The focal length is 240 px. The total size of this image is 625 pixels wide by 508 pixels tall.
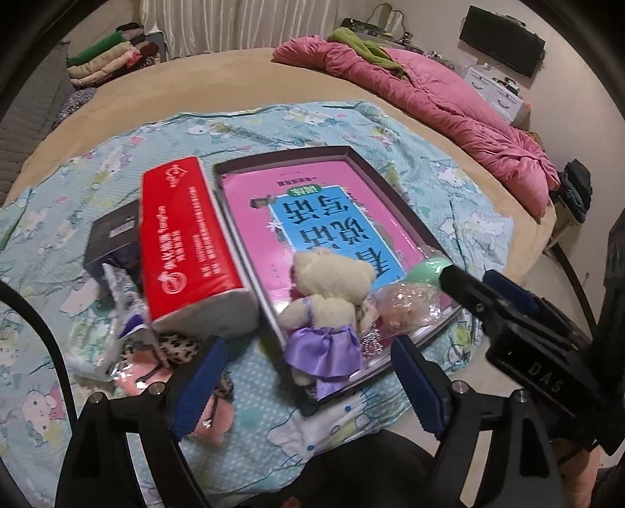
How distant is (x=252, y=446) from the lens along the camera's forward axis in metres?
0.163

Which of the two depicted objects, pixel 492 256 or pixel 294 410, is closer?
pixel 294 410

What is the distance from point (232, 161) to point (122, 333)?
0.256m

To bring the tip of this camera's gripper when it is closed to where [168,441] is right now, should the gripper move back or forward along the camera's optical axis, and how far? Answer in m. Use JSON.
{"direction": "back", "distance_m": 0.083}

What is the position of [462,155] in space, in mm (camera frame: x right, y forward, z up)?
(433, 521, 335)

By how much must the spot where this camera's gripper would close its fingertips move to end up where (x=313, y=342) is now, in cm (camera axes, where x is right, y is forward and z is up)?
(0.2, 2.7, -1.2)

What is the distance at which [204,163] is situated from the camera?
1.098 ft

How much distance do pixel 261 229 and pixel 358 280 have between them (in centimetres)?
14.2

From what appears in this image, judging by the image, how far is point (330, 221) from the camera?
0.295 m

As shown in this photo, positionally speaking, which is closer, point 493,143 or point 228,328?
point 228,328

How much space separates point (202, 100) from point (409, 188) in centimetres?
56.8

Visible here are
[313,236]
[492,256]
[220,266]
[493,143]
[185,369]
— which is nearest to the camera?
[185,369]

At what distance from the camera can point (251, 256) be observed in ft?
0.825

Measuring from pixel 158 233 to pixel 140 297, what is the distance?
2.03 inches

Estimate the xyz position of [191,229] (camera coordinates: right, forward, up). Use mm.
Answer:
(-90, 164, 33)

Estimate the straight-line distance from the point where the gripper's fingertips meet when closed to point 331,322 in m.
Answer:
0.036

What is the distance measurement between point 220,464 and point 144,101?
0.900 m

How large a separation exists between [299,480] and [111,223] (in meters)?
0.317

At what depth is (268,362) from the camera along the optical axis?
0.674 ft

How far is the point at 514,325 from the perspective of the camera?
0.249ft

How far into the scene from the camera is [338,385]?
156 millimetres

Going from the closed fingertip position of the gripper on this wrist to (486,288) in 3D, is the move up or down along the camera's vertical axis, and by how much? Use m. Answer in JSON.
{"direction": "up", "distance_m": 0.026}

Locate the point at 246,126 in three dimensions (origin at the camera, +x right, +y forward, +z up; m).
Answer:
(-0.131, 0.410, 0.300)

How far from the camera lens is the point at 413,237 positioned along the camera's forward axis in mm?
306

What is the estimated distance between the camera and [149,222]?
0.163 meters

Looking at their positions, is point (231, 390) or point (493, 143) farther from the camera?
point (493, 143)

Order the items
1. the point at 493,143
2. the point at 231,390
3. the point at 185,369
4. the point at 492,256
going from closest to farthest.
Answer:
the point at 185,369 → the point at 231,390 → the point at 492,256 → the point at 493,143
